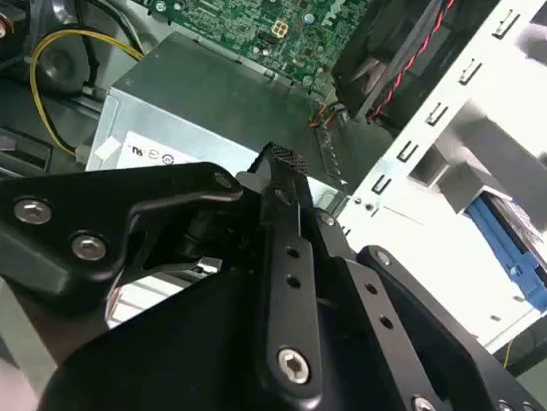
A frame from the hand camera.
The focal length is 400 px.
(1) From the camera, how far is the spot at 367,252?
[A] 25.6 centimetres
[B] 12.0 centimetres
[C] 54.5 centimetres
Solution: [B] 12.0 centimetres
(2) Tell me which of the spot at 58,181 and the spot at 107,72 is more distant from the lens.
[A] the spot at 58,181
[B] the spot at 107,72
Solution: [B] the spot at 107,72
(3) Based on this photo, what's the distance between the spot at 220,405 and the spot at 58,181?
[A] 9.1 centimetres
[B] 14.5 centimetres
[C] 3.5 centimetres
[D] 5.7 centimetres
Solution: [D] 5.7 centimetres
